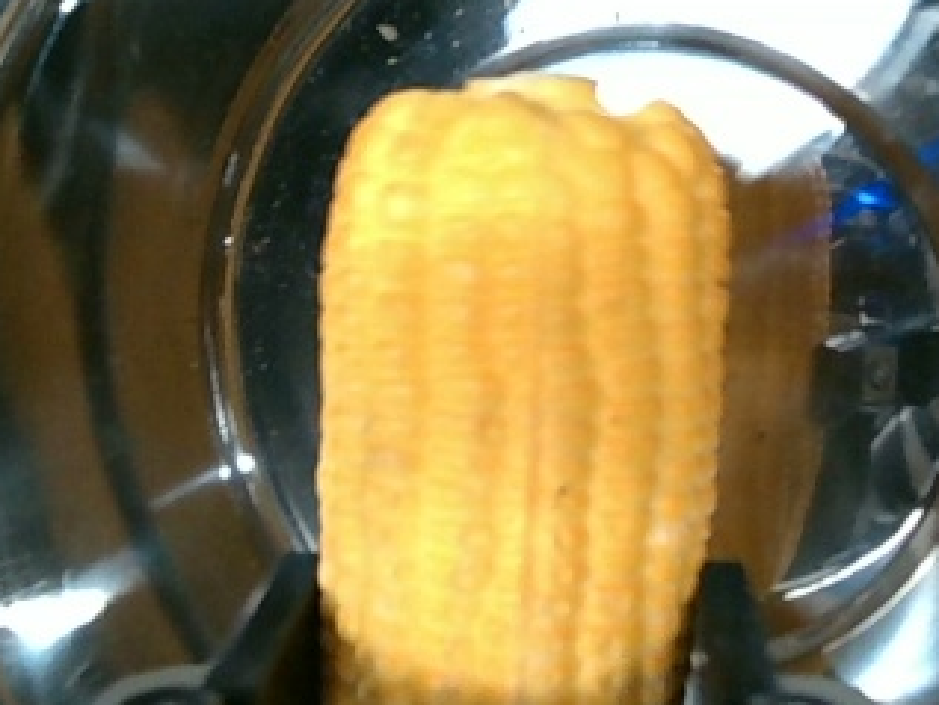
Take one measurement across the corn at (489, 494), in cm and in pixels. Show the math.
True span ≈ 4.4 cm
Endpoints: (321, 492), (711, 498)
Span in pixels = √((711 − 321)² + (498 − 492)²) = 390 px
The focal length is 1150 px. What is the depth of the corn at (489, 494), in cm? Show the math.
Depth = focal length × true span ÷ span in pixels = 1150 × 4.4 ÷ 390 = 13.0 cm
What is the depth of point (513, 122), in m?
0.12
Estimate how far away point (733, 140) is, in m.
0.18
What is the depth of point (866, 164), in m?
0.17
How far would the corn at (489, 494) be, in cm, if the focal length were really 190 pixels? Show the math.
Depth = focal length × true span ÷ span in pixels = 190 × 4.4 ÷ 390 = 2.1 cm
